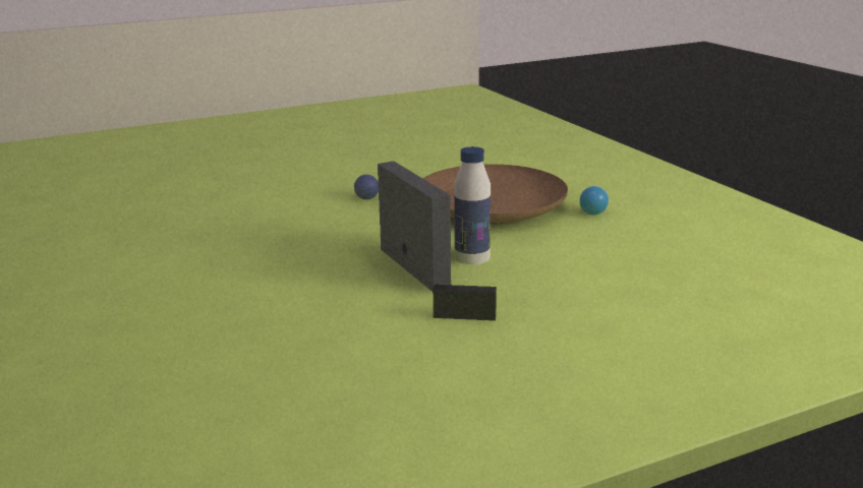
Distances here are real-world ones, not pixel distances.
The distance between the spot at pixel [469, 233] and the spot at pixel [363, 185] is 28.7cm.
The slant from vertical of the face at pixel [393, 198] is 0 degrees.
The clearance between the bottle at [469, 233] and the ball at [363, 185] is 24.0cm.
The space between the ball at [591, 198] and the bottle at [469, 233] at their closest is 19.7cm.
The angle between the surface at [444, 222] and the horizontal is 90 degrees.
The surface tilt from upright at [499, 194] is 90 degrees.
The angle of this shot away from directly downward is 67 degrees.
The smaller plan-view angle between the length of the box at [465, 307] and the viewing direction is 82 degrees.
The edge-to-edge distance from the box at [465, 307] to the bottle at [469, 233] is 14.1cm.
